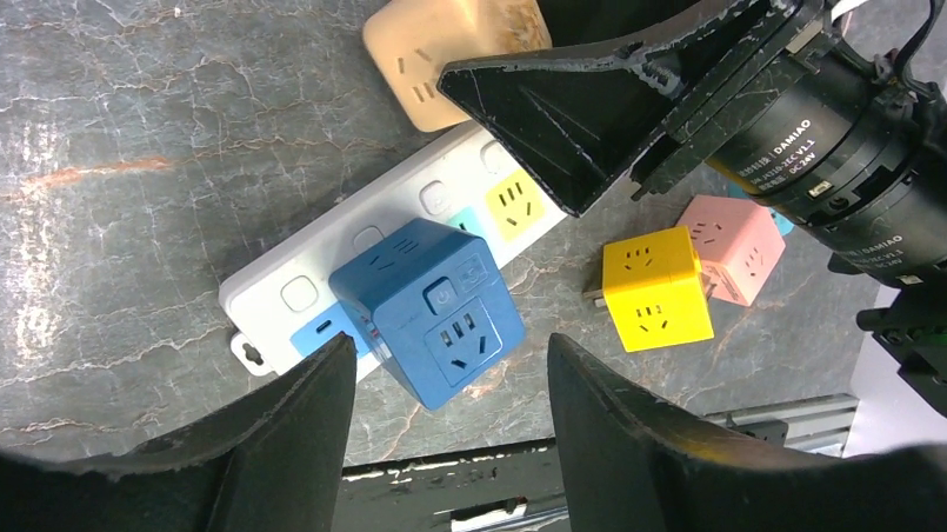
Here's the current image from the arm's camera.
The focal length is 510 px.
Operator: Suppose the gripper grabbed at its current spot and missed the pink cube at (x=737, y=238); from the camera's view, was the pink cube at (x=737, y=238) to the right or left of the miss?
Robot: right
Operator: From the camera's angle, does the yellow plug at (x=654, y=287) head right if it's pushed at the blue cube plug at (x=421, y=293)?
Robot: no
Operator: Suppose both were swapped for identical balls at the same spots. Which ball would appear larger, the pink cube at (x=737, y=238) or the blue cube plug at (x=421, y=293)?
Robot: the blue cube plug
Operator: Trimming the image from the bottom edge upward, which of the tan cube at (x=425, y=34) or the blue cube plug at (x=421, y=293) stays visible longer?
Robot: the tan cube
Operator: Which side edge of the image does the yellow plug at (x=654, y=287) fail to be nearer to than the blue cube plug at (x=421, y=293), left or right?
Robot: left
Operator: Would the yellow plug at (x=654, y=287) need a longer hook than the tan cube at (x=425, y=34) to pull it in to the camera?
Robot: yes
